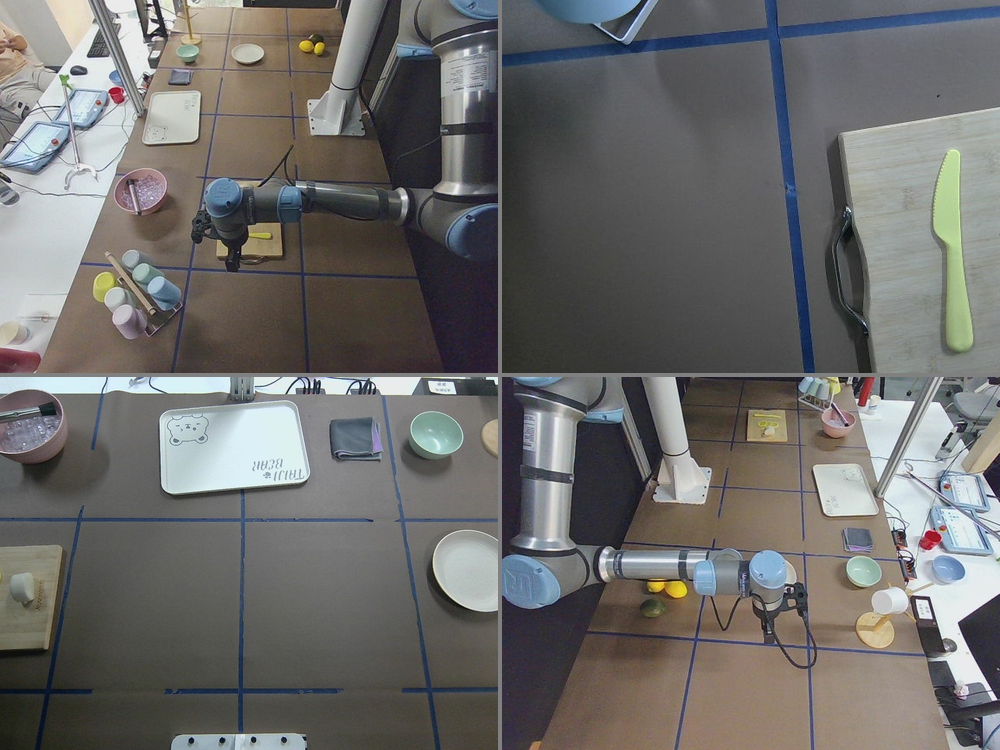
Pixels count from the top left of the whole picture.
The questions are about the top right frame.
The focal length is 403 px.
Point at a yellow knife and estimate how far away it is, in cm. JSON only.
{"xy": [952, 258], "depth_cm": 34.6}
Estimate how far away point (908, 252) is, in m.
0.34
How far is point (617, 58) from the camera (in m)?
0.34
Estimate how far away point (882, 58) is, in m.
0.35
